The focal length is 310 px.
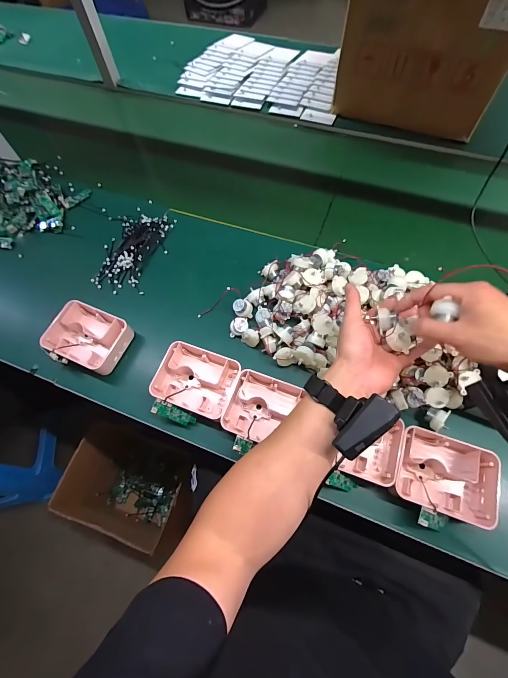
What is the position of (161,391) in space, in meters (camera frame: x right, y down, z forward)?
(-0.156, 0.088, 0.514)

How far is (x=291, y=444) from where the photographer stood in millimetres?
339

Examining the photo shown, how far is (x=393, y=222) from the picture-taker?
0.672 m

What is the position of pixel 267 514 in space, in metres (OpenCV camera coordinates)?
(0.014, 0.182, 0.317)

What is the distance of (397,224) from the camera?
667 mm

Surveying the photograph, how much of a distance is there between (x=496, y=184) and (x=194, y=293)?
2.927ft

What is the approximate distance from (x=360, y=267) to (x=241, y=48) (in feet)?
2.928

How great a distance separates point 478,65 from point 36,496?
171.3 cm

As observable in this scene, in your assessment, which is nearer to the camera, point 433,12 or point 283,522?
point 283,522

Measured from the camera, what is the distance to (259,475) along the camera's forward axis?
329 millimetres

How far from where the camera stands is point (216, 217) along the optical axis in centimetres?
66.5

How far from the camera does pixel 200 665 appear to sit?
0.212 metres

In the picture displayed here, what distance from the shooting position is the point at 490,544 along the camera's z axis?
0.414 metres

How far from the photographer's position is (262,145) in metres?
0.835

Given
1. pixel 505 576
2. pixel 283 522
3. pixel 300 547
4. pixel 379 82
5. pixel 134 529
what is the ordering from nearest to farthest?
pixel 283 522 < pixel 505 576 < pixel 300 547 < pixel 379 82 < pixel 134 529

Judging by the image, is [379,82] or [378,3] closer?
[378,3]

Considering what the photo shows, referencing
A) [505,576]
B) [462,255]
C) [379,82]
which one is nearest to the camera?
[505,576]

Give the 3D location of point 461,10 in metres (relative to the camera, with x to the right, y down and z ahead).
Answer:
(0.396, -0.628, 0.584)

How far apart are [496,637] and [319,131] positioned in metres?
1.548

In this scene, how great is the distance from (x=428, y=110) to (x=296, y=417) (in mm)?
808

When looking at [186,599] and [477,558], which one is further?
[477,558]

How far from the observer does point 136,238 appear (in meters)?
0.642

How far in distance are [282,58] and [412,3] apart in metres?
0.440
